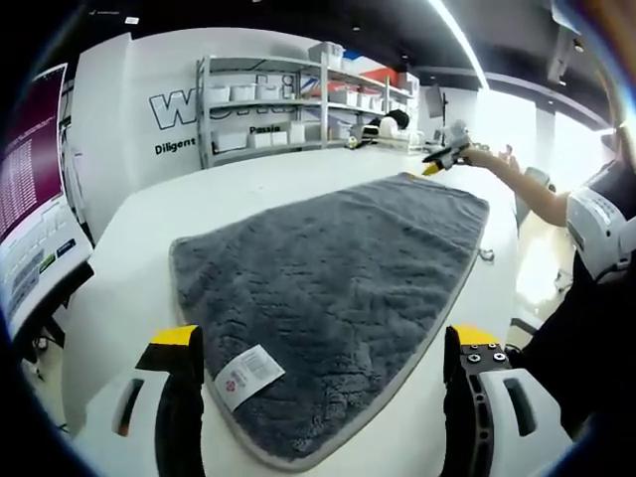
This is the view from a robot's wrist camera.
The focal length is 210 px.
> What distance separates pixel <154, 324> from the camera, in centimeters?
15.3
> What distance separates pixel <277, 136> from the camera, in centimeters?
246.3
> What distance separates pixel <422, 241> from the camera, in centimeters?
28.4
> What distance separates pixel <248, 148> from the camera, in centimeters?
222.3
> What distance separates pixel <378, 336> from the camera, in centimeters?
15.7
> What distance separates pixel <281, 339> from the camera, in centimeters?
15.4
